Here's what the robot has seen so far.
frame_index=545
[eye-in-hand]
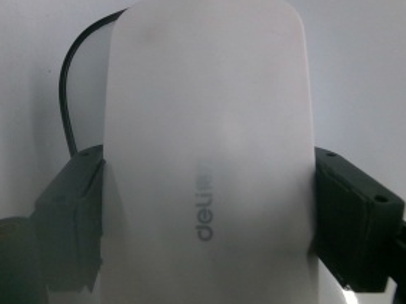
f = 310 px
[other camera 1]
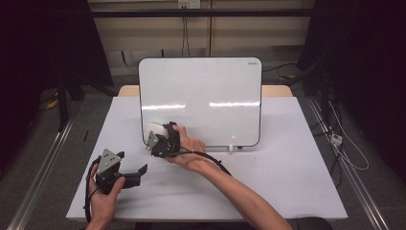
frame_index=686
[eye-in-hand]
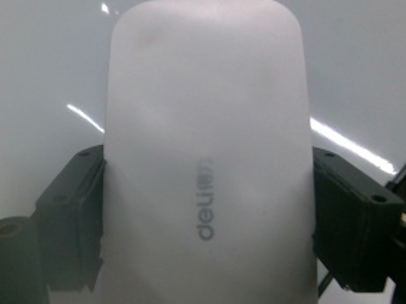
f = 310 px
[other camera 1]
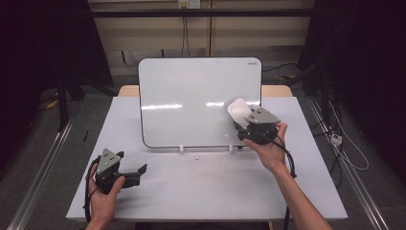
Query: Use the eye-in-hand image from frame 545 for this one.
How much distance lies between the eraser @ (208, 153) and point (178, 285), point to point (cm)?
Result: 3.5 cm
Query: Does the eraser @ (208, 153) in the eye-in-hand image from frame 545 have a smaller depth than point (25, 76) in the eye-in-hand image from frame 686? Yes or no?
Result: yes
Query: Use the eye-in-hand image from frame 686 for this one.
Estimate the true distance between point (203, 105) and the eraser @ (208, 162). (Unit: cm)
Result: 1.6 cm
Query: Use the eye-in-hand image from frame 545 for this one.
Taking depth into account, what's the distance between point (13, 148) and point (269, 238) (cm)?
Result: 11.0 cm
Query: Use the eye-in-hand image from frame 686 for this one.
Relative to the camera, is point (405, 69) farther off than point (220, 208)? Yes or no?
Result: yes
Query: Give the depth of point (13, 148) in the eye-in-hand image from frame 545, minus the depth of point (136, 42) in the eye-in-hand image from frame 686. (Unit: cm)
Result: 3.5 cm
